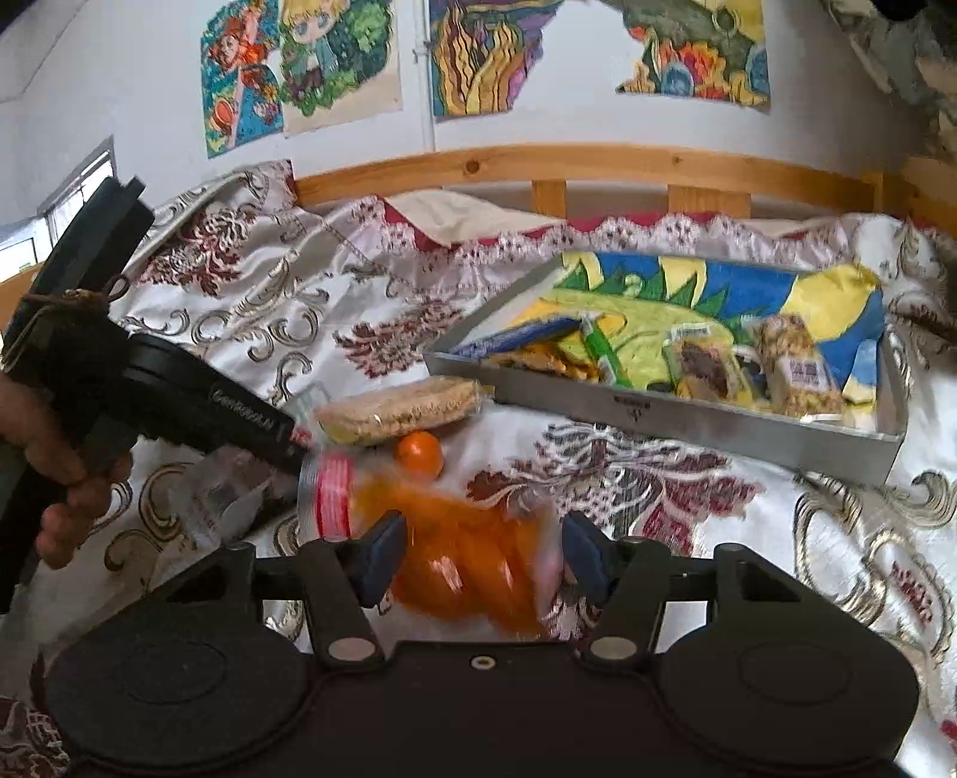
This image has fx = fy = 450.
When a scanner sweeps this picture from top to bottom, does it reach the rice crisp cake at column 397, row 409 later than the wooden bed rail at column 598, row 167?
Yes
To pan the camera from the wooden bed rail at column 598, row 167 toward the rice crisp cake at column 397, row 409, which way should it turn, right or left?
Left
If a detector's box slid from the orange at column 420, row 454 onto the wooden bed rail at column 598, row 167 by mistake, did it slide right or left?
Right
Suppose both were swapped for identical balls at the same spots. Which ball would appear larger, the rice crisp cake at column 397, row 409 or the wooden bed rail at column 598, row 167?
The rice crisp cake
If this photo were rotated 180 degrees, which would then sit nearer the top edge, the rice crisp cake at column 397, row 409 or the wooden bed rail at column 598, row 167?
The rice crisp cake
